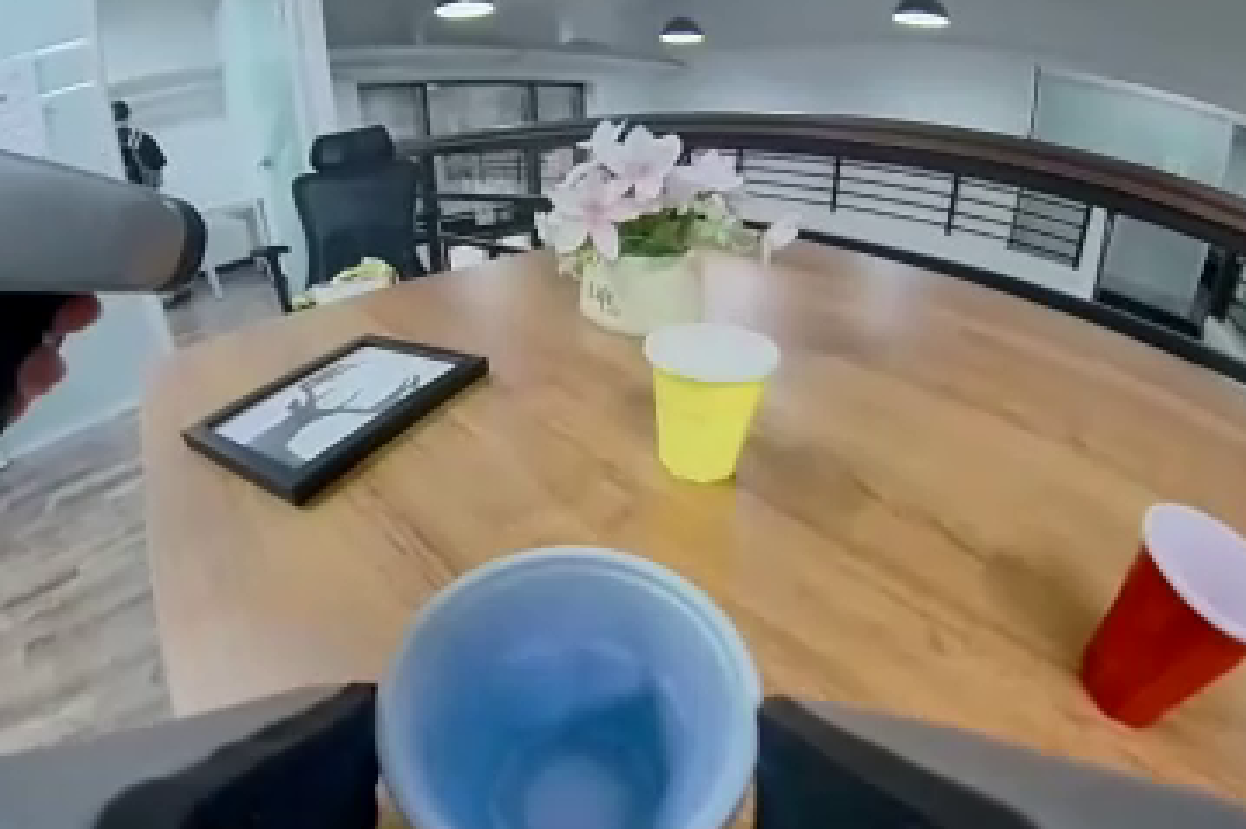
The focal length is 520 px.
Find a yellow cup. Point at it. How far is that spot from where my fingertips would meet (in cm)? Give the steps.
Where the fingertips would meet: pixel (520, 686), depth ~ 10.7 cm
Yellow cup: pixel (706, 393), depth ~ 26.9 cm
Forward = object depth - fingertip depth = 26.9 - 10.7 = 16.2 cm
Right of the fingertips ~ 8.7 cm
Down from the fingertips ~ -7.7 cm
Straight-line distance = sqrt(forward**2 + right**2 + down**2) = sqrt(16.2**2 + 8.7**2 + (-7.7)**2) = 19.9 cm
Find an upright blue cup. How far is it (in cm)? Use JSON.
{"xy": [567, 733], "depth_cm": 11.0}
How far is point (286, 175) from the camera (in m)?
2.73
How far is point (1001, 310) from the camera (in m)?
0.57
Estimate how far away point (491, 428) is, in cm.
37.2
